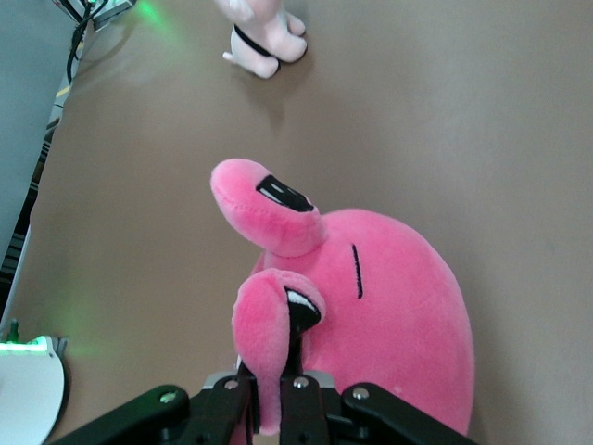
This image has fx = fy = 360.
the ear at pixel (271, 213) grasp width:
2.9 centimetres
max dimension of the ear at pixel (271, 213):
5.9 centimetres
